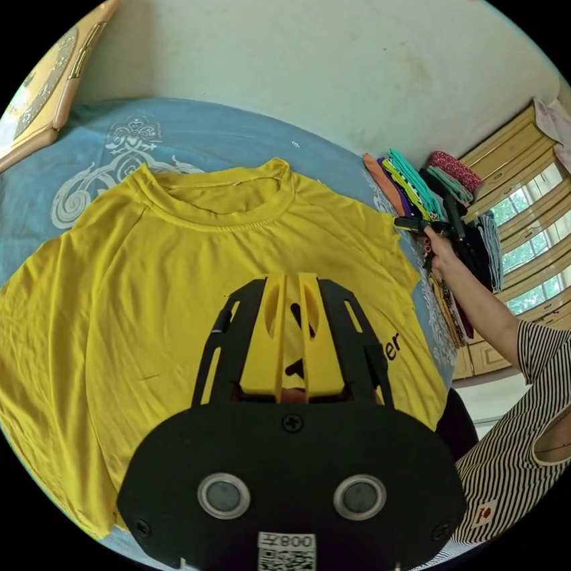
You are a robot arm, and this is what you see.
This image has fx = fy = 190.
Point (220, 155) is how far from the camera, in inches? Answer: 12.9 in
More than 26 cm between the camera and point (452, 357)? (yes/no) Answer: Yes
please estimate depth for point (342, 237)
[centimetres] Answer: 41.5 cm
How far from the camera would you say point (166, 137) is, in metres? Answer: 0.274 m
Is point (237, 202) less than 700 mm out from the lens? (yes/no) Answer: Yes
